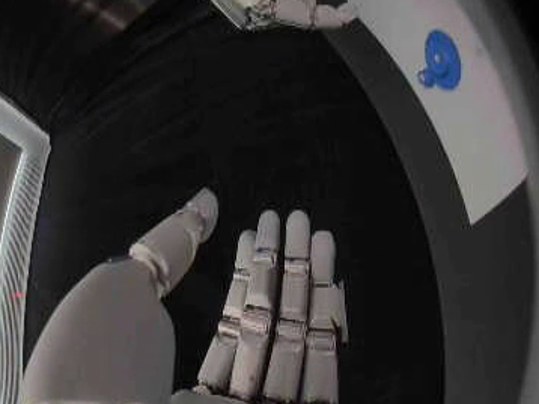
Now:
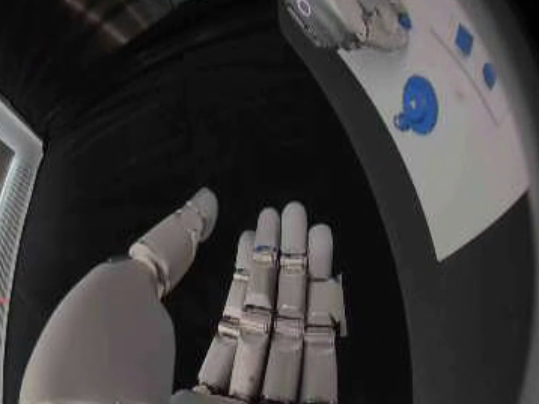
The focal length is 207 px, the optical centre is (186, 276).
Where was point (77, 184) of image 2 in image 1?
[87, 174]
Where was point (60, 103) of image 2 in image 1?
[64, 95]
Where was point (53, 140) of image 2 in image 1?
[60, 133]
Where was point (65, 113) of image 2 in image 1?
[70, 105]
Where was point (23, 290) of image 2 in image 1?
[38, 284]
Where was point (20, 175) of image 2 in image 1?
[29, 171]
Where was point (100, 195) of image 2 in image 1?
[110, 182]
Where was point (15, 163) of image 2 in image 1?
[23, 159]
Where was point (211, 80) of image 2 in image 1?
[217, 57]
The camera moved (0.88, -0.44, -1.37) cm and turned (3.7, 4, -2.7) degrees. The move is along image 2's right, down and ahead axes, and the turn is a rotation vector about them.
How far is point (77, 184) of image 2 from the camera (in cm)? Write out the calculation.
In image 1: (87, 174)
Lens distortion: too large to triangulate
Depth ≈ 101.3 cm
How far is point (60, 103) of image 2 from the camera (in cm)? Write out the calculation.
In image 1: (64, 95)
Lens distortion: too large to triangulate
Depth ≈ 122.7 cm
